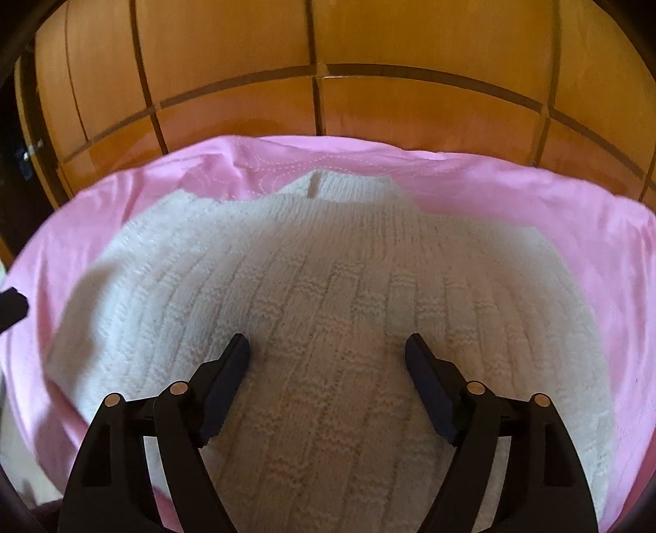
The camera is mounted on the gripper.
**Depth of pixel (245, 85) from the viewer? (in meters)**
0.33

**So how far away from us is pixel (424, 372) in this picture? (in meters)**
0.09

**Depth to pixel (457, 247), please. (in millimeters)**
162

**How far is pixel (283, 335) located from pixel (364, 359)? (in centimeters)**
4

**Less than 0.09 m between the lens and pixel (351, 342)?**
No

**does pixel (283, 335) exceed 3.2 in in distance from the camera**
Yes

